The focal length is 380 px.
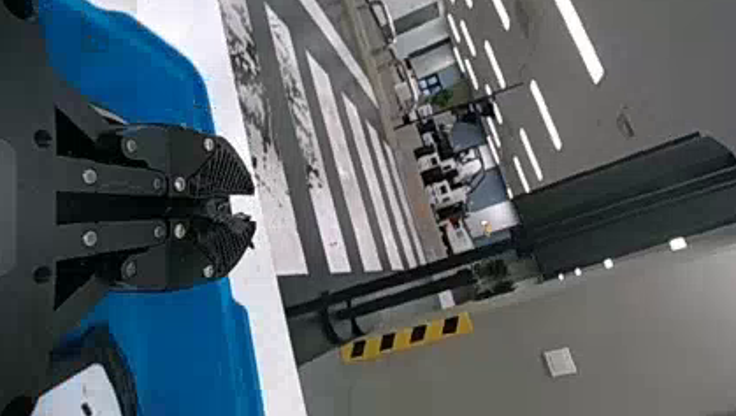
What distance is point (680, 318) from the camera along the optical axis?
1.794 meters

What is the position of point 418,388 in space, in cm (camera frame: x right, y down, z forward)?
(28.5, 101.1, 212.5)

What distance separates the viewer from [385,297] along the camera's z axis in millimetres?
2324

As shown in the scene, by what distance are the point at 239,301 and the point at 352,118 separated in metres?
4.380

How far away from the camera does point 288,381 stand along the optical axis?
417 mm

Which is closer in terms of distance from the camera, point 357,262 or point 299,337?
point 299,337

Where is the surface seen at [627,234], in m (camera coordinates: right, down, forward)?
(0.949, 0.096, 1.365)

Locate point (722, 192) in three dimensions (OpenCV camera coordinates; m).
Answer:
(1.212, -0.054, 1.271)

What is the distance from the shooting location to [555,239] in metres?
1.382

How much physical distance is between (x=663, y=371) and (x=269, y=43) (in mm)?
3097

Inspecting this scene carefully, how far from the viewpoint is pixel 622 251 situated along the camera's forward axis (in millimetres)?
1396

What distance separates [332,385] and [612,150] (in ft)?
13.239

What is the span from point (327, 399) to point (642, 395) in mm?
1535

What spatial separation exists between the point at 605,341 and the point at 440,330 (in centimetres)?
82.5

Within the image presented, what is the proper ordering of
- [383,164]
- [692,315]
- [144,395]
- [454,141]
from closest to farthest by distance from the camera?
[144,395] < [692,315] < [383,164] < [454,141]

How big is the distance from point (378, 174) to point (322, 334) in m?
3.038

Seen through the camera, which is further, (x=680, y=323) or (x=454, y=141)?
(x=454, y=141)

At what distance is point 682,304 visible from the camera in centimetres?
180.1

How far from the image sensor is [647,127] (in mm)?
3393

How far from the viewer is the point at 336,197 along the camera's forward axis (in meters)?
3.128

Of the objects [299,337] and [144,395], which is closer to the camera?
[144,395]

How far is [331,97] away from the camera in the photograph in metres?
3.941

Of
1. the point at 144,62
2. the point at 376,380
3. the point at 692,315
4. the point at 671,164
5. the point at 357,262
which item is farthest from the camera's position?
the point at 357,262
